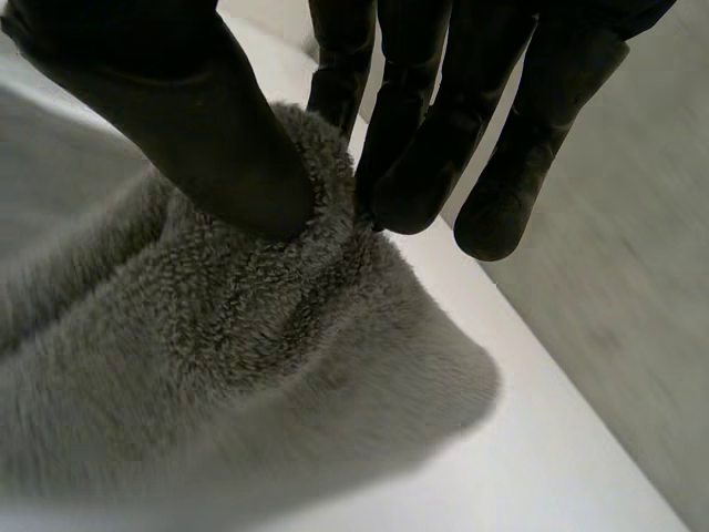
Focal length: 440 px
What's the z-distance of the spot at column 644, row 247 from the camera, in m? 0.533 metres
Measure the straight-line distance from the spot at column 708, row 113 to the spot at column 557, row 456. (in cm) 41.4 centimetres
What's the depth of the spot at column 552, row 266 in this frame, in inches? 23.7 inches
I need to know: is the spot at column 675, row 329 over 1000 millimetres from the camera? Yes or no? no
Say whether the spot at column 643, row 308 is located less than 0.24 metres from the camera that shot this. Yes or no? no
